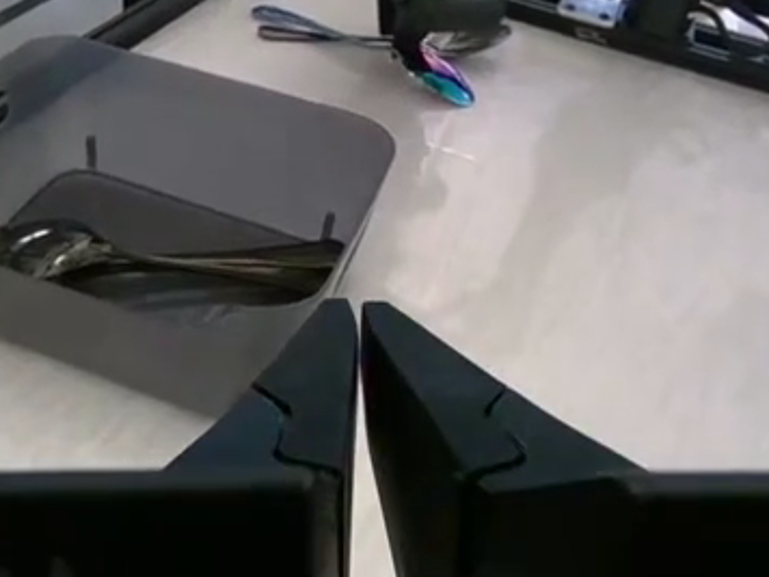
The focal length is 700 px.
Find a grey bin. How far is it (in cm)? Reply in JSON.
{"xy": [115, 139], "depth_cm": 38.8}
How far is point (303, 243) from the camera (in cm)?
37.5
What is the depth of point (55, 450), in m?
0.280
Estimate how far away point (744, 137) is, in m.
0.527
